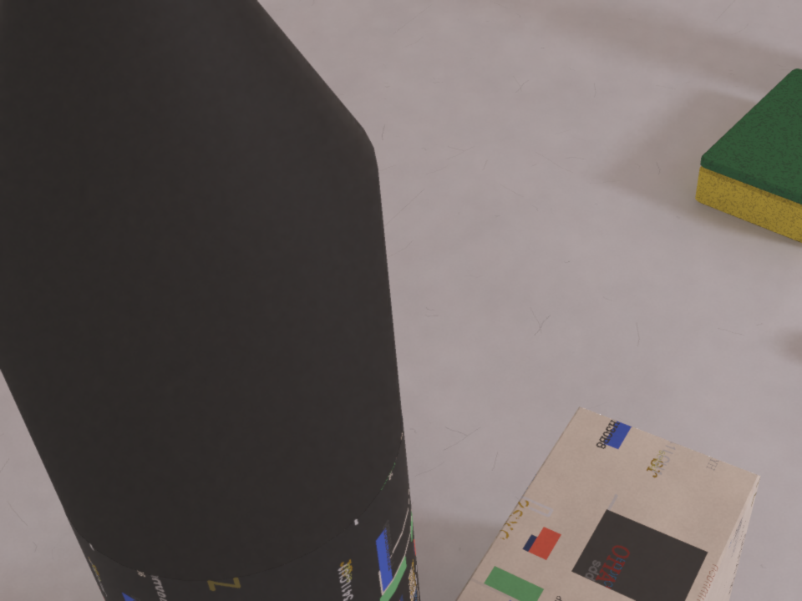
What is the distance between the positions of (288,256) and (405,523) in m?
0.114

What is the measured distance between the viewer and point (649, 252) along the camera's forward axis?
0.552 meters

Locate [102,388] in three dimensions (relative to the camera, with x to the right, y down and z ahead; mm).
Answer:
(-56, 16, 202)

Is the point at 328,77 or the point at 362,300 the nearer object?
the point at 362,300

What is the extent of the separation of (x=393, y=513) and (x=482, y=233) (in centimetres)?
31.6

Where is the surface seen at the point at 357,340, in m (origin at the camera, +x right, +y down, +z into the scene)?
(-0.009, 0.008, 0.224)

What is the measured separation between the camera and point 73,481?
23.2cm

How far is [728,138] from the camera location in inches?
22.48

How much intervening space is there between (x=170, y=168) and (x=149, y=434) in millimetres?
55

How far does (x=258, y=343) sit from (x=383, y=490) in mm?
73

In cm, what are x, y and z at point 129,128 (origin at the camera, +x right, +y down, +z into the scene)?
(-4.6, -2.9, 18.3)

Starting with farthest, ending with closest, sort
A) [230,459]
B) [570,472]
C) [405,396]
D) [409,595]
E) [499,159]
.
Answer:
[499,159] → [405,396] → [570,472] → [409,595] → [230,459]

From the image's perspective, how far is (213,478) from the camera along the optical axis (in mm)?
220

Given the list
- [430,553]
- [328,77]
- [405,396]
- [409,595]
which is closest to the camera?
[409,595]

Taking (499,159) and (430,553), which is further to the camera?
(499,159)

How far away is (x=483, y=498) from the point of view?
446 mm

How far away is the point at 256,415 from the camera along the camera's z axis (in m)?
0.212

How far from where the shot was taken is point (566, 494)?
1.151 feet

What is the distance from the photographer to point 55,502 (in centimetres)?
45.9

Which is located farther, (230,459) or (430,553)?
(430,553)

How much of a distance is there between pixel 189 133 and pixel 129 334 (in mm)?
37

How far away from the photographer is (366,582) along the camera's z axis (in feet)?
0.890
